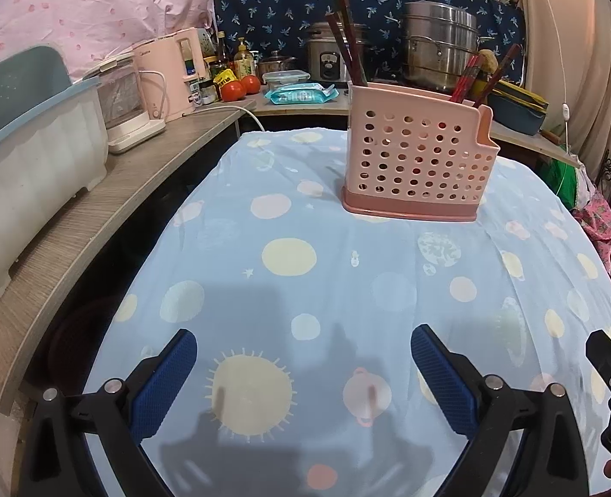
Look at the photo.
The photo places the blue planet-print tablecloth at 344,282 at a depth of 23.9 centimetres.
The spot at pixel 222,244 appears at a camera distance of 27.6 centimetres.
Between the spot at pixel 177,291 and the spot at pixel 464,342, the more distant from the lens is the spot at pixel 177,291.
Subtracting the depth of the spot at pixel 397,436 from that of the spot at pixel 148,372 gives -7.3 centimetres.
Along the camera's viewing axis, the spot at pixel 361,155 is 26.6 centimetres out.
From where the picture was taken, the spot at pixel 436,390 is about 7.7 centimetres away.
